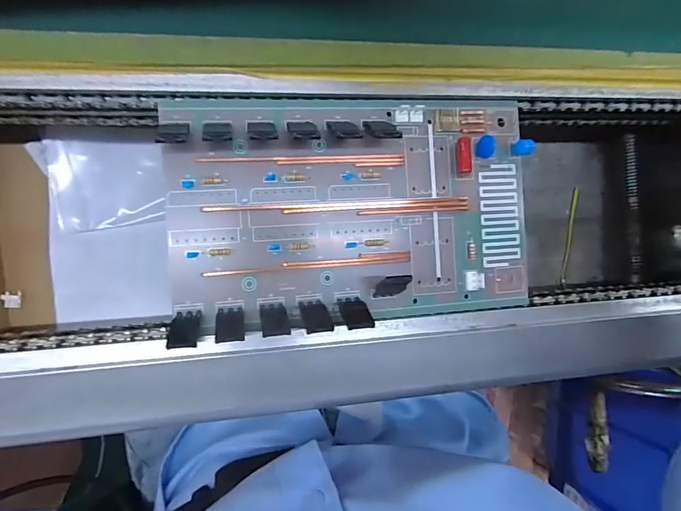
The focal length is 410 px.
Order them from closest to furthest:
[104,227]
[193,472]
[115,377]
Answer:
[115,377] → [104,227] → [193,472]

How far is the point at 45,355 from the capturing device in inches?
8.27

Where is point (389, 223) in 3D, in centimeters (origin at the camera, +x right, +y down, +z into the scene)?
(3.0, -2.0, 25.5)

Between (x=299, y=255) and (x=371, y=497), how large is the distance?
13.3cm

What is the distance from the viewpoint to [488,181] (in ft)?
0.892

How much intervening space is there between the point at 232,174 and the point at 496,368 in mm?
196

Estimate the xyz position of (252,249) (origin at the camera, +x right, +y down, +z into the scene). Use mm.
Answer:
(-51, -4, 236)

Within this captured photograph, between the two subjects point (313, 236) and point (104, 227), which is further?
point (104, 227)

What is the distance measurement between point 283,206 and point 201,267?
0.059 m

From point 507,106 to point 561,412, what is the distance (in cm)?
43.7

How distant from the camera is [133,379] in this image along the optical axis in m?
0.216

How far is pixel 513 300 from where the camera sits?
28.0cm

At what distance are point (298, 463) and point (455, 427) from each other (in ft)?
0.612

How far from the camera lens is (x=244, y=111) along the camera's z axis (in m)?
0.238

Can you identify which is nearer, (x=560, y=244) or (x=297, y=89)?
(x=297, y=89)

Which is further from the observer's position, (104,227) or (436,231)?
(104,227)

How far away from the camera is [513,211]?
0.277m

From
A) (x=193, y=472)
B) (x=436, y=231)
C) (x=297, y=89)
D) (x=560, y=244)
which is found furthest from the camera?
(x=560, y=244)

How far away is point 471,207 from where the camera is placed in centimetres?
26.9

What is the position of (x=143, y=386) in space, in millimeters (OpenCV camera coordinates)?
(-108, 71, 219)

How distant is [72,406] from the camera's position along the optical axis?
0.677 ft

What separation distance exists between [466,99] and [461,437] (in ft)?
0.928

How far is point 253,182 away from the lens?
23.6cm
